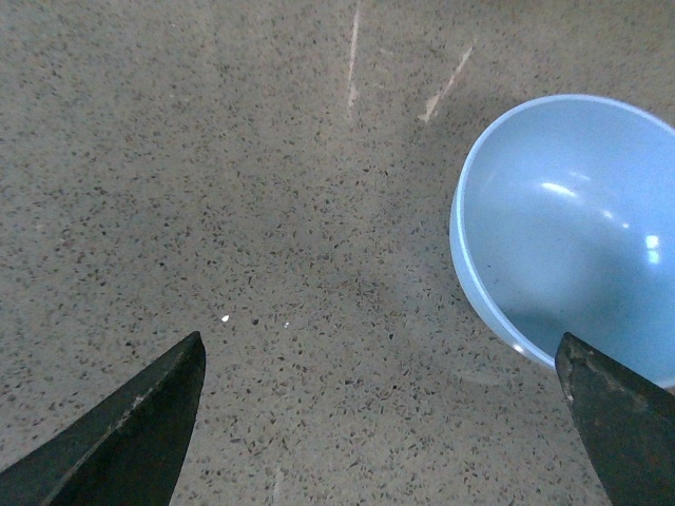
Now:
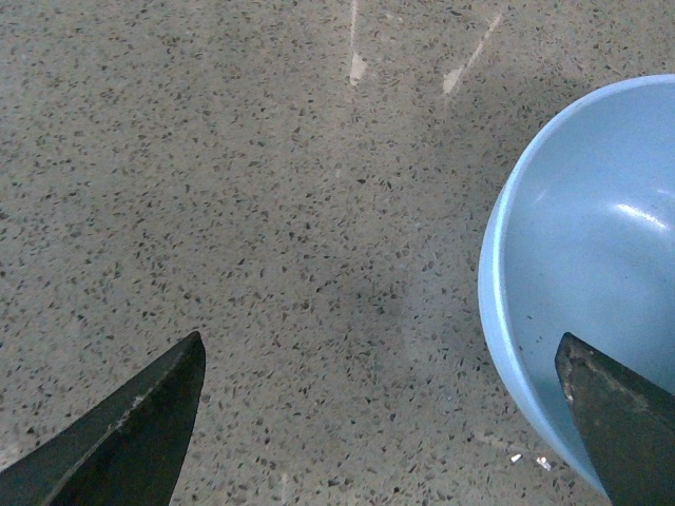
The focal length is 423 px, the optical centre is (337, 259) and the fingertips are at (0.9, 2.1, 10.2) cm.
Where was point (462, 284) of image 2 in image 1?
[440, 244]
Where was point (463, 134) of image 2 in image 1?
[440, 137]
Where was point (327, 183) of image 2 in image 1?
[340, 171]
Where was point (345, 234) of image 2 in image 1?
[354, 207]
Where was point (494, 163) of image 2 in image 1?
[462, 159]
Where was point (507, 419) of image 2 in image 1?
[475, 338]
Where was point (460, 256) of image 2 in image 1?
[438, 224]
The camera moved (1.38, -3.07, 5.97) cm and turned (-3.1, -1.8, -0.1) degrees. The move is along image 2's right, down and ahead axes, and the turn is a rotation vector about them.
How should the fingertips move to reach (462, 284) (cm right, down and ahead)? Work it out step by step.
Same point in image 1: (440, 244)
Lens distortion: small
Corrected for the turn = (440, 244) rotated by (3.1, 1.8, 0.1) degrees = (455, 221)
Shift in y = 221 - 284 = -63 px
Pixels from centre = 221 - 259 = -38 px
Depth = (focal length × move down - pixels from centre × move ahead) / shift = (423 × (-3.07) - (-38) × 5.97) / (-63) = (-1298.61 - (-226.86)) / (-63) = -1071.75 / (-63) = 17.0 cm
Right of the camera = (x - centre x) × depth / focal length = (462 - 337) × 17.0 / 423 = 5.0 cm
Down from the camera = (y - centre y) × depth / focal length = (284 - 259) × 17.0 / 423 = 1.0 cm
From the fingertips = (right, down, depth) - fingertips = (5.0, 1.0, 17.0) - (0.9, 2.1, 10.2) = (4.1, -1.1, 6.8) cm
Between the fingers? no
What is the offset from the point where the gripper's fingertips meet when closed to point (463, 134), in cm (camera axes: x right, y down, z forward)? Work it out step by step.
Same point in image 1: (440, 137)
Lens distortion: small
Corrected for the turn = (440, 137) rotated by (3.1, 1.8, 0.1) degrees = (456, 111)
Shift in y = 111 - 134 = -23 px
Pixels from centre = 111 - 259 = -148 px
Depth = (focal length × move down - pixels from centre × move ahead) / shift = (423 × (-3.07) - (-148) × 5.97) / (-23) = (-1298.61 - (-883.56)) / (-23) = -415.05 / (-23) = 18.0 cm
Right of the camera = (x - centre x) × depth / focal length = (463 - 337) × 18.0 / 423 = 5.4 cm
Down from the camera = (y - centre y) × depth / focal length = (134 - 259) × 18.0 / 423 = -5.3 cm
From the fingertips = (right, down, depth) - fingertips = (5.4, -5.3, 18.0) - (0.9, 2.1, 10.2) = (4.5, -7.4, 7.8) cm
Between the fingers? no
